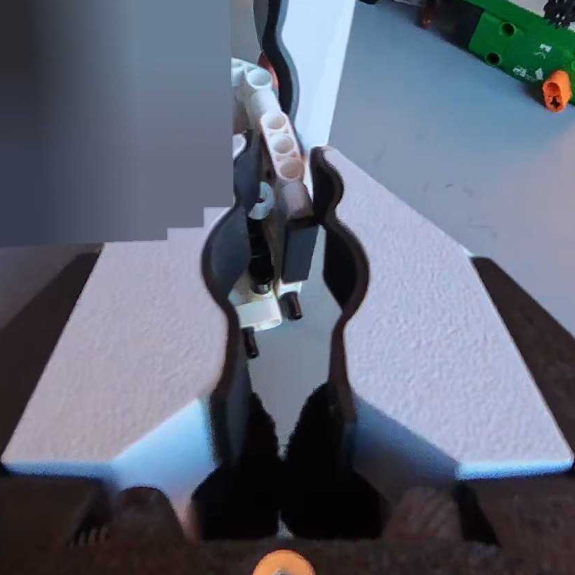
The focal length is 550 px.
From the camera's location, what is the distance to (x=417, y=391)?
0.245ft

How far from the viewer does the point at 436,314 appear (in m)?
0.085

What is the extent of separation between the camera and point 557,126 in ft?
0.720

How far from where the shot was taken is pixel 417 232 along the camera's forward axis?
0.099m

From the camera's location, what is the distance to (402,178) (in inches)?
8.06

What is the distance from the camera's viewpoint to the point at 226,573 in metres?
0.055
